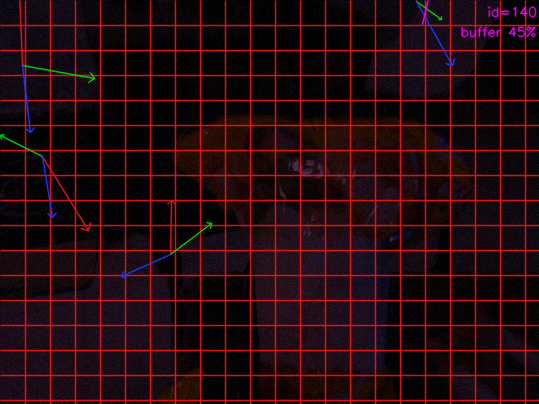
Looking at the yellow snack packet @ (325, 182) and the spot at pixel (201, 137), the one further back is the spot at pixel (201, 137).
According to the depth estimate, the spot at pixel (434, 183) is 7.2 centimetres from the camera.
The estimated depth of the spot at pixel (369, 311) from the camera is 6.3 centimetres.
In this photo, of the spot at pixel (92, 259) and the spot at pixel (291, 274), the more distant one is the spot at pixel (92, 259).
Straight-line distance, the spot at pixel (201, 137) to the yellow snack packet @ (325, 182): 3.7 centimetres.
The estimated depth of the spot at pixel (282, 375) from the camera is 6.3 centimetres.
